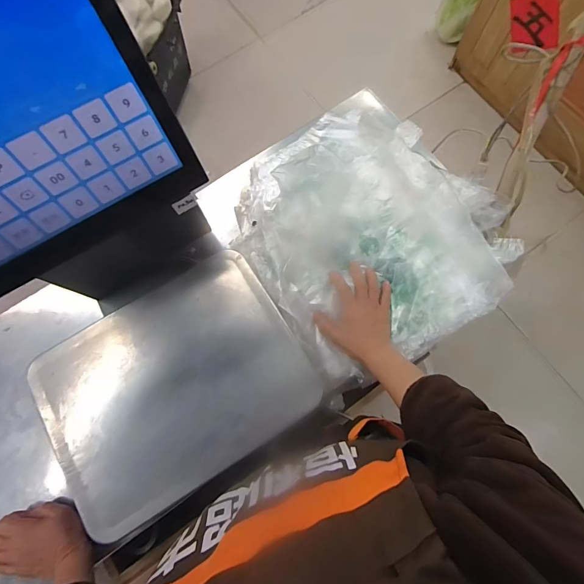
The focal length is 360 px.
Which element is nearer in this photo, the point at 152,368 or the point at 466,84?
the point at 152,368

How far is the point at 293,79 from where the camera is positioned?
211.7 centimetres

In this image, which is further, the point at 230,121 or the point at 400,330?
the point at 230,121

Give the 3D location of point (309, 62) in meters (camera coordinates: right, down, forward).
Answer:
(0.100, -1.329, 2.062)

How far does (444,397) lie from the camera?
441 millimetres

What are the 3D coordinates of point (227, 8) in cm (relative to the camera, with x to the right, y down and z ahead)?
(-37.0, -163.8, 205.4)

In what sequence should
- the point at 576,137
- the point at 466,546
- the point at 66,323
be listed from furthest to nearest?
the point at 576,137, the point at 66,323, the point at 466,546

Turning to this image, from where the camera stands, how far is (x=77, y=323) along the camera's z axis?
69.2 cm

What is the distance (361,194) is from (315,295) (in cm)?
21.7

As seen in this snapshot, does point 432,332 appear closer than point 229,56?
Yes

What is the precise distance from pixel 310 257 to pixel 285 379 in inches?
8.70

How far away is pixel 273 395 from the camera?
556 millimetres

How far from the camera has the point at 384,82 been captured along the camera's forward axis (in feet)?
6.67

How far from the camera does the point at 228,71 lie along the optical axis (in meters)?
2.11

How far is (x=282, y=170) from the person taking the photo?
2.042 feet

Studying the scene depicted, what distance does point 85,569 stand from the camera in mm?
538

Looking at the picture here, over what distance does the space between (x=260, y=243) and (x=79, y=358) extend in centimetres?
35.3

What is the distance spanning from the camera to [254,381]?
56.8cm

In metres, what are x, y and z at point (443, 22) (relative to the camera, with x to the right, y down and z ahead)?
(0.755, -1.342, 1.771)

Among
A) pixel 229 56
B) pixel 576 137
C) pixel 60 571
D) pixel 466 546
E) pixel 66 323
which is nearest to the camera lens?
pixel 466 546

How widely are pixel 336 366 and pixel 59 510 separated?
497 mm

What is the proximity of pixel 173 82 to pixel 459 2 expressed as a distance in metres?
1.39

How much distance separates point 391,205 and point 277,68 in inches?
73.99
